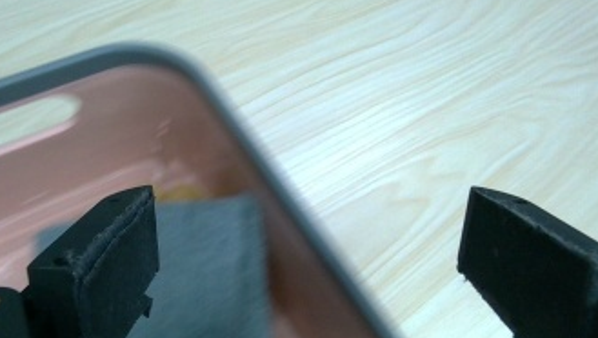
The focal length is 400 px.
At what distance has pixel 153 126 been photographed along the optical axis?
22.1 centimetres

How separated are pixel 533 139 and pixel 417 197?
4.85 inches

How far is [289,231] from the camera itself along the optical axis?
0.17 meters

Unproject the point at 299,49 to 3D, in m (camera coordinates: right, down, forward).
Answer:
(-0.001, -0.097, 0.328)

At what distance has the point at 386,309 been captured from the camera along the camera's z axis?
23.1 cm

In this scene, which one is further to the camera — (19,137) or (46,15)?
(46,15)

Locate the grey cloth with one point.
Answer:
[208,300]

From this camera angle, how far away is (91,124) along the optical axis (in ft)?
0.65

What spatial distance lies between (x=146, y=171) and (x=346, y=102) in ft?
0.51

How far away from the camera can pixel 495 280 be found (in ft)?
0.28

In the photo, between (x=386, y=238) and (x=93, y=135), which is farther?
(x=386, y=238)

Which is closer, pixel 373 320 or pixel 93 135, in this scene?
pixel 373 320

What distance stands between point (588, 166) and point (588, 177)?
1.1 cm

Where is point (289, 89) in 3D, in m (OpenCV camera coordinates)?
(-0.007, -0.060, 0.305)

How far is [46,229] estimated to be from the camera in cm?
21.6

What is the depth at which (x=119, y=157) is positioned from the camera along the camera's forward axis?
22.8 cm

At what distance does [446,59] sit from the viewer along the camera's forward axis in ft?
1.16

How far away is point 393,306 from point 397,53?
0.21 m
